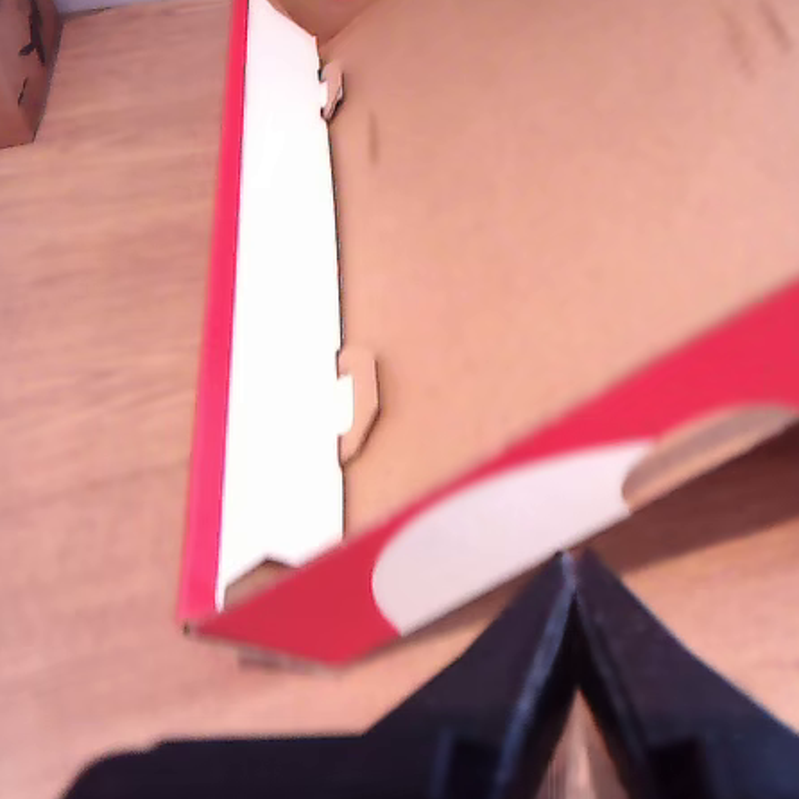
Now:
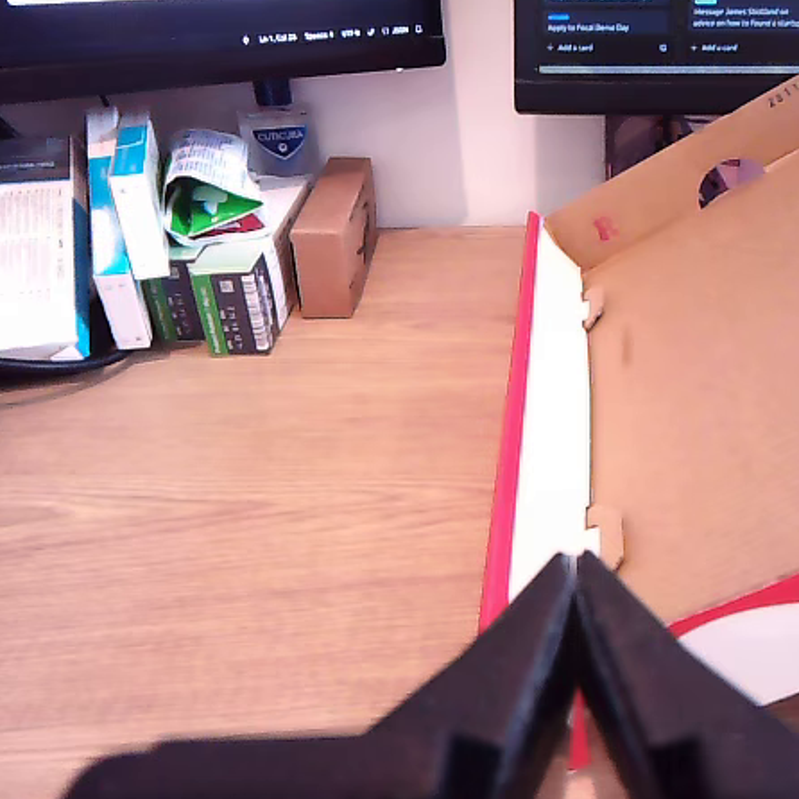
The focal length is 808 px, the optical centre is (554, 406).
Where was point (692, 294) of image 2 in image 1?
[442, 59]
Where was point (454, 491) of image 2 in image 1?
[183, 352]
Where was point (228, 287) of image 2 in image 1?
out of view
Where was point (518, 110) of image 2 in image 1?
out of view
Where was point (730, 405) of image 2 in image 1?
[487, 201]
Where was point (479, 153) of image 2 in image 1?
out of view
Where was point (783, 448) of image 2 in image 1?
[545, 249]
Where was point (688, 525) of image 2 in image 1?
[448, 359]
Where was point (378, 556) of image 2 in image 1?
[91, 451]
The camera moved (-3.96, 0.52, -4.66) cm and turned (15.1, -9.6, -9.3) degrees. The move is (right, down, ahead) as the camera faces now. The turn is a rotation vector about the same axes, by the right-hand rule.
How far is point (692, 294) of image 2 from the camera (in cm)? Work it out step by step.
Match in image 1: (442, 59)
Lens distortion: small
Without the rotation = (442, 59) rotated by (-15.1, 9.6, 9.3) degrees = (618, 289)
Shift in x = 618 - 692 = -74 px
Pixels from centre = 618 - 554 = 64 px
Depth = (focal length * move right - pixels from centre * move ahead) / shift = (808 * (-3.96) - 64 * (-4.66)) / (-74) = (-3199.68 - (-298.24)) / (-74) = -2901.44 / (-74) = 39.2 cm
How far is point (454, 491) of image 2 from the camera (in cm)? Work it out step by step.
Match in image 1: (183, 352)
Lens distortion: small
Without the rotation = (183, 352) rotated by (-15.1, 9.6, 9.3) degrees = (330, 517)
Shift in x = 330 - 454 = -124 px
Pixels from centre = 330 - 554 = -224 px
Depth = (focal length * move right - pixels from centre * move ahead) / shift = (808 * (-3.96) - (-224) * (-4.66)) / (-124) = (-3199.68 - 1043.84) / (-124) = -4243.52 / (-124) = 34.2 cm
